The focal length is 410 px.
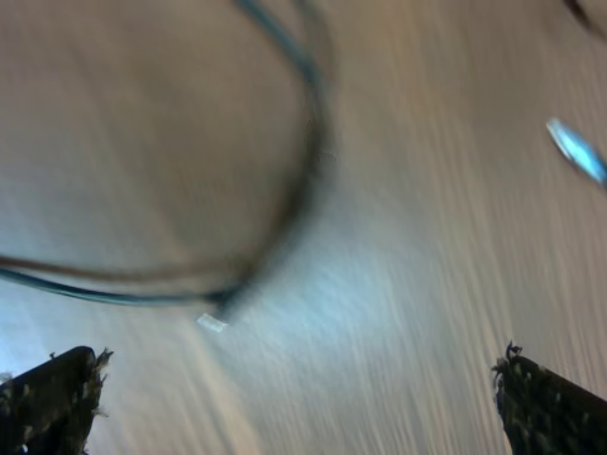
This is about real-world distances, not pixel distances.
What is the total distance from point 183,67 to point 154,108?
23 millimetres

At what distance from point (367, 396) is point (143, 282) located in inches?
5.33

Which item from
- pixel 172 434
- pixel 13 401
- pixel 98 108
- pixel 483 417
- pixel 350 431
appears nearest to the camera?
pixel 13 401

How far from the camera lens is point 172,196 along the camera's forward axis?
0.195 metres

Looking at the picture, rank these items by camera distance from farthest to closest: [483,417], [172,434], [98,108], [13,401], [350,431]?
[483,417] → [350,431] → [172,434] → [98,108] → [13,401]

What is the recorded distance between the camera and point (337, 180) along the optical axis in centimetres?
21.3

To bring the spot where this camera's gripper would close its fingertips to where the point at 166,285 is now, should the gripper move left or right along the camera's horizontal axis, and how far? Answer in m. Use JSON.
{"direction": "left", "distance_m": 0.066}

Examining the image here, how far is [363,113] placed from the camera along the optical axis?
0.701ft

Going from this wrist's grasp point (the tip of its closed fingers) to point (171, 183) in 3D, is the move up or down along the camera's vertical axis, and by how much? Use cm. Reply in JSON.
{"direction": "up", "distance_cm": 5.5}

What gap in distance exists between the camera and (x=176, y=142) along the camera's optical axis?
0.635 feet

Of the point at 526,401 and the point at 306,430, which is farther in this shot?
the point at 306,430

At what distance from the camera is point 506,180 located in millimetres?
238

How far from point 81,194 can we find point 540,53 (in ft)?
0.847

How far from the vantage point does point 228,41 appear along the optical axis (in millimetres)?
195

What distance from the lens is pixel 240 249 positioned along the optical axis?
8.07 inches

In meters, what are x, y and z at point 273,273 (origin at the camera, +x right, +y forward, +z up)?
(-0.015, 0.210, -0.023)

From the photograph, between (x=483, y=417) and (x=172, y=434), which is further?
(x=483, y=417)

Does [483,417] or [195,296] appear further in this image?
[483,417]

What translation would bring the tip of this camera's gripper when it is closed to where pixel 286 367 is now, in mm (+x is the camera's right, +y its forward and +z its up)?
(-8, 121, -40)

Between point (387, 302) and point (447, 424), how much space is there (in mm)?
87

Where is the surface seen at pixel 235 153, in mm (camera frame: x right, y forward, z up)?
(-33, 200, 36)

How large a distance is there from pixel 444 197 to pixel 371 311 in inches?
2.97

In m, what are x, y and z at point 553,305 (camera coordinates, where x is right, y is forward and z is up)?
(0.156, 0.254, -0.049)

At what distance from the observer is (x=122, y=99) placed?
186 mm

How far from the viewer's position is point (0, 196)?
0.179 metres

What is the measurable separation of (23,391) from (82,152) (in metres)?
0.139

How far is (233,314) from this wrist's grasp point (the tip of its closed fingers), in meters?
0.118
